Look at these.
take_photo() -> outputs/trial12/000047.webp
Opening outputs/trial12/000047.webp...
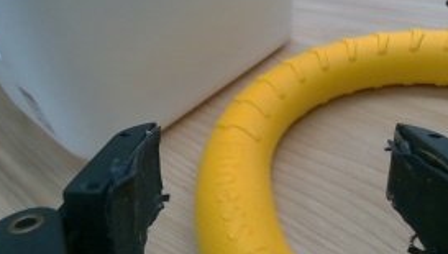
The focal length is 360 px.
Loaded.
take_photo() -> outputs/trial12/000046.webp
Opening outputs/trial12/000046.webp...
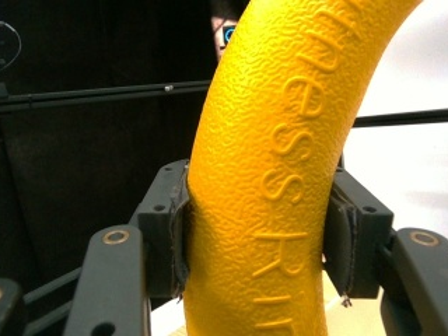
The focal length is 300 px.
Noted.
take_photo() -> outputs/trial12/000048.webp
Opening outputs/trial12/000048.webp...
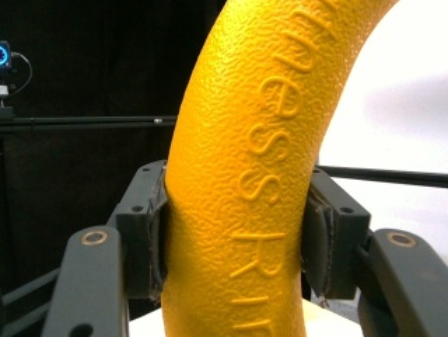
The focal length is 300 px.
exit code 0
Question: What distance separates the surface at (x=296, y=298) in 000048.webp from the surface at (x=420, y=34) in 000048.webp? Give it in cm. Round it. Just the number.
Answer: 143

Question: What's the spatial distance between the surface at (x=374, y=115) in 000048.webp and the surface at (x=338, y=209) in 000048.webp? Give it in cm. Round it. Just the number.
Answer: 139

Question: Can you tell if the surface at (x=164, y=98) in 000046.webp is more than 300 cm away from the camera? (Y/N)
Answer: N

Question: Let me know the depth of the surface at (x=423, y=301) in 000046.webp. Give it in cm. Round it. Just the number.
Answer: 6

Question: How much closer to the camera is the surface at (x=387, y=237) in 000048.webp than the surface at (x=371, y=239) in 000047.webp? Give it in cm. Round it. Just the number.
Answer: 11

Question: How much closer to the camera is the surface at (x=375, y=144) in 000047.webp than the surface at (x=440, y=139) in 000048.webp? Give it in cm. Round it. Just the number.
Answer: 102

